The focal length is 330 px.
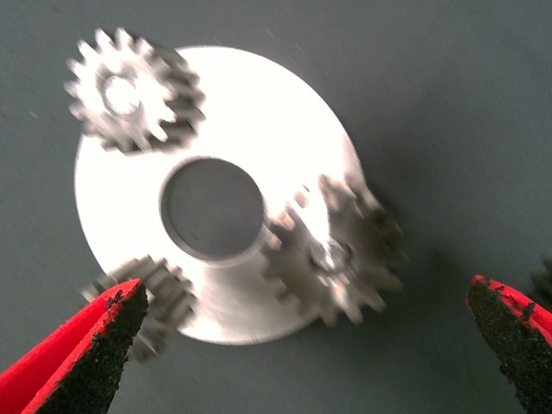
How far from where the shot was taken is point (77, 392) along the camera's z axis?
0.064m

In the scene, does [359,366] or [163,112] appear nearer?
[163,112]

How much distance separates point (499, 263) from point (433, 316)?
3.7 cm

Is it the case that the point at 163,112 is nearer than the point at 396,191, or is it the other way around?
the point at 163,112

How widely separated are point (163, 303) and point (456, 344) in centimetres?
13.4

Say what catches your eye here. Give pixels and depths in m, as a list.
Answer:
- larger gear (332, 260): 0.113 m

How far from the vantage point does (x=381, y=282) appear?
0.379ft

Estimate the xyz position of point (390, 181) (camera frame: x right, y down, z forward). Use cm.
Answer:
(4.6, -0.9, 14.0)

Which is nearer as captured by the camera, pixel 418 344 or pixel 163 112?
pixel 163 112

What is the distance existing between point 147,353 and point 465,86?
16.6cm

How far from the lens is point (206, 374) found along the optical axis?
0.549 feet

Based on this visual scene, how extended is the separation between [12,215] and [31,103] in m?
0.060

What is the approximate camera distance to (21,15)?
0.151 metres

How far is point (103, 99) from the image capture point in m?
0.121

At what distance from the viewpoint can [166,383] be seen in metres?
0.171

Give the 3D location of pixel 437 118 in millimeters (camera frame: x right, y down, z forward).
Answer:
(63, -34, 132)

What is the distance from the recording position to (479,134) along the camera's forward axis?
13.2cm

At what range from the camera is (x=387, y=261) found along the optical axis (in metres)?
0.115
